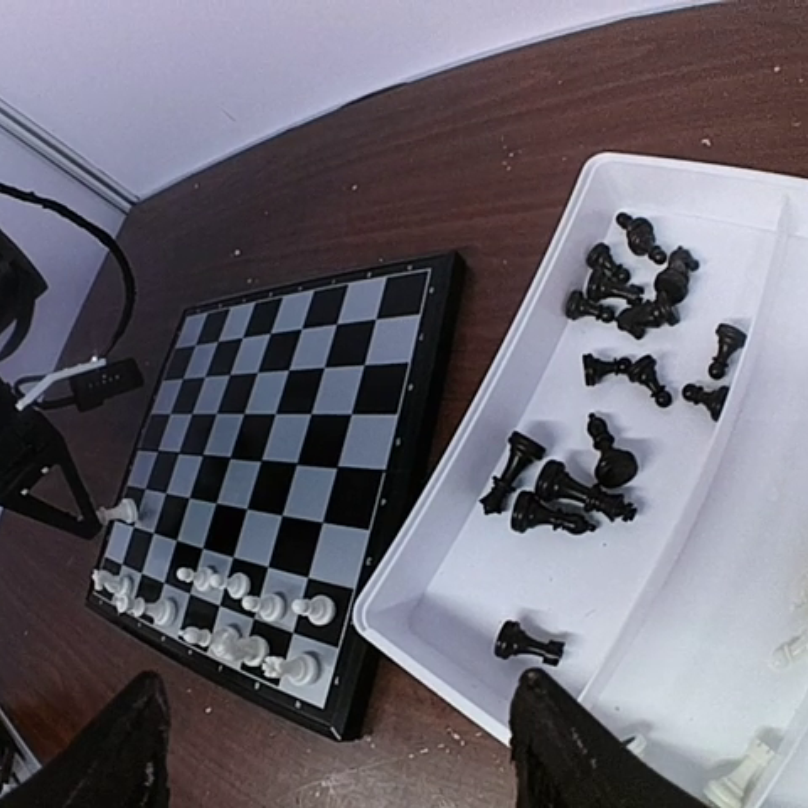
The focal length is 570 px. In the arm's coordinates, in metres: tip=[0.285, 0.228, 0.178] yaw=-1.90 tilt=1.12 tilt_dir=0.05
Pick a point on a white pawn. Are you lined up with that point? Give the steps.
White pawn: pixel (320, 610)
Going straight down, the gripper lands at: (583, 698)
Gap right in the image ≈ -0.123 m
Gap up in the image ≈ 0.059 m
Image right, in the arm's axes = (cos(yaw), sin(yaw)) = (cos(-1.90), sin(-1.90)) = (-0.323, -0.946)
Image up, in the arm's axes = (-sin(yaw), cos(yaw)) = (0.946, -0.323)
Move = gap right * image right + gap up * image up = -0.123 * (-0.323, -0.946) + 0.059 * (0.946, -0.323) = (0.096, 0.097) m
New position = tip + move = (0.285, 0.228) + (0.096, 0.097) = (0.381, 0.325) m
Distance to move = sqrt(0.096^2 + 0.097^2) = 0.136 m
Lined up (within 0.02 m)? 0.136 >= 0.02, so no
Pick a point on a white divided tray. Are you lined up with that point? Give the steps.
White divided tray: pixel (669, 605)
Going straight down, the gripper lands at: (583, 698)
Gap right in the image ≈ 0.042 m
Gap up in the image ≈ 0.031 m
Image right, in the arm's axes = (cos(yaw), sin(yaw)) = (cos(-1.90), sin(-1.90)) = (-0.323, -0.946)
Image up, in the arm's axes = (-sin(yaw), cos(yaw)) = (0.946, -0.323)
Move = gap right * image right + gap up * image up = 0.042 * (-0.323, -0.946) + 0.031 * (0.946, -0.323) = (0.016, -0.050) m
New position = tip + move = (0.285, 0.228) + (0.016, -0.050) = (0.301, 0.178) m
Distance to move = sqrt(0.016^2 + (-0.050)^2) = 0.052 m
Lined up (within 0.02 m)? 0.052 >= 0.02, so no
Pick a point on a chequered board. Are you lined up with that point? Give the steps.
Chequered board: pixel (276, 470)
Going straight down, the gripper lands at: (583, 698)
Gap right in the image ≈ -0.158 m
Gap up in the image ≈ 0.151 m
Image right, in the arm's axes = (cos(yaw), sin(yaw)) = (cos(-1.90), sin(-1.90)) = (-0.323, -0.946)
Image up, in the arm's axes = (-sin(yaw), cos(yaw)) = (0.946, -0.323)
Move = gap right * image right + gap up * image up = -0.158 * (-0.323, -0.946) + 0.151 * (0.946, -0.323) = (0.194, 0.101) m
New position = tip + move = (0.285, 0.228) + (0.194, 0.101) = (0.479, 0.329) m
Distance to move = sqrt(0.194^2 + 0.101^2) = 0.219 m
Lined up (within 0.02 m)? 0.219 >= 0.02, so no
